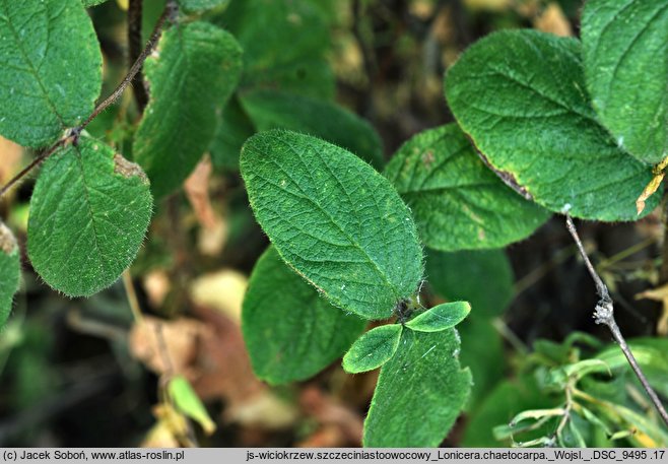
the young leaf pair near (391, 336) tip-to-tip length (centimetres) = 4
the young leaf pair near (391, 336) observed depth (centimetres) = 28
